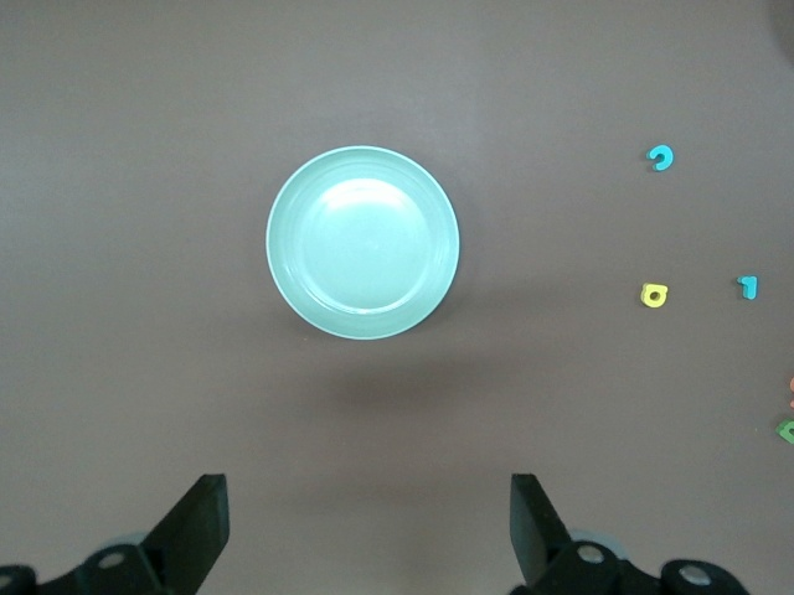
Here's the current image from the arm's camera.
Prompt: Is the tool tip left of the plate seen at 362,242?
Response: no

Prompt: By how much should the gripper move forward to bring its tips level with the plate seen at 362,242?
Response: About 0.357 m, forward only.

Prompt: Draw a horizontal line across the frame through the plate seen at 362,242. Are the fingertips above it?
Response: No.

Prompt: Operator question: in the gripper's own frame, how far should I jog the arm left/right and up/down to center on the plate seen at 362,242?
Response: Go 0.031 m left and 0.096 m up.

